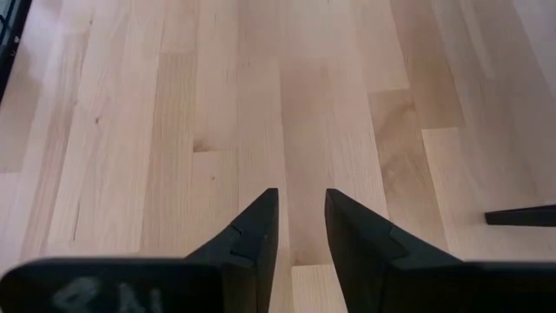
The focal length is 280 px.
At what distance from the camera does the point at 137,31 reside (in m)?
0.349

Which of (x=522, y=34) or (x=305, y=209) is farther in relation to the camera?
(x=522, y=34)

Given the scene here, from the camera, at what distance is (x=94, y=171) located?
292 mm

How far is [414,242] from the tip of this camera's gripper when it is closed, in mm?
49

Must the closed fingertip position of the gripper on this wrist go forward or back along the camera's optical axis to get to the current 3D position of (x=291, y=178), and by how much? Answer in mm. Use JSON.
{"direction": "forward", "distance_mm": 169}

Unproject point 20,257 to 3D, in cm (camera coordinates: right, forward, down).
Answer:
(-24.7, 26.8, 9.9)

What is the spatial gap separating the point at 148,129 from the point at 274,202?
10.18 inches

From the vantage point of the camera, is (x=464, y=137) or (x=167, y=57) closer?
(x=464, y=137)

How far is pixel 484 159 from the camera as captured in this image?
0.273 metres

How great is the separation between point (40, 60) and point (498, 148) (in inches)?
20.80

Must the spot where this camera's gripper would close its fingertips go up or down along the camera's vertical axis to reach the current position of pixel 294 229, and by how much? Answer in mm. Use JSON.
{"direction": "down", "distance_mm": 51}

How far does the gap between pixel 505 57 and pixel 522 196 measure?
0.156m

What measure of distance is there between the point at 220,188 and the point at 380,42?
0.244 m

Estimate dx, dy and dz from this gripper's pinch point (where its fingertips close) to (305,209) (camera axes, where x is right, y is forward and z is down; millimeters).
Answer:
(16, 158, 33)

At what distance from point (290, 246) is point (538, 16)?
0.383 m

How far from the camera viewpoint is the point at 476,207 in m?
0.259

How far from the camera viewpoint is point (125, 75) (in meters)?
0.329

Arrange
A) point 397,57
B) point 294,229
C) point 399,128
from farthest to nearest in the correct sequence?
point 397,57 > point 399,128 > point 294,229

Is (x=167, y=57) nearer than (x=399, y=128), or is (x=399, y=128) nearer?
(x=399, y=128)

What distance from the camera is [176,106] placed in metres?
0.312

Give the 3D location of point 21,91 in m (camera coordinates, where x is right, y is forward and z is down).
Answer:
(-0.304, 0.330, -0.075)

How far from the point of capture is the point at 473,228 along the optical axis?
253mm

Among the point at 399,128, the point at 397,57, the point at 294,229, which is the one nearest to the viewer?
the point at 294,229

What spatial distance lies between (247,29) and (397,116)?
0.666 ft

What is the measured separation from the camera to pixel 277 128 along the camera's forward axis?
0.296 metres

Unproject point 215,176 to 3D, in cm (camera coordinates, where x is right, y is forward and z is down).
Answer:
(-6.2, 28.3, 2.1)

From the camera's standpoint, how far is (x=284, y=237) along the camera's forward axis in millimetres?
260
